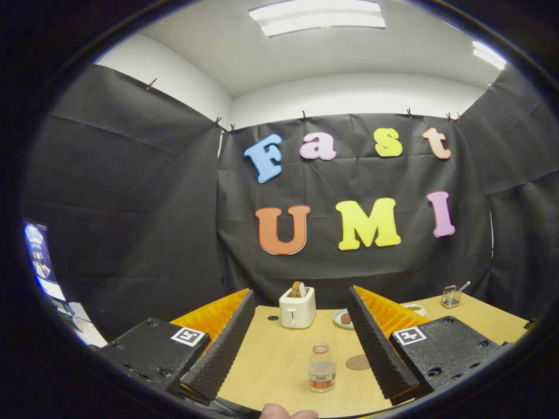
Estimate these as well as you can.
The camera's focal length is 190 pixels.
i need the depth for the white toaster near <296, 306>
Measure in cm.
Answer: 65.7 cm
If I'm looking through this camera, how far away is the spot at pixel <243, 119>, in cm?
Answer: 205.9 cm
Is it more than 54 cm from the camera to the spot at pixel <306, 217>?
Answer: Yes
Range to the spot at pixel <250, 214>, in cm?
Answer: 116.7 cm
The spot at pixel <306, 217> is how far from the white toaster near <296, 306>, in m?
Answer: 0.564 m
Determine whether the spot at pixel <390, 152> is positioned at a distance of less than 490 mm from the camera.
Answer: No
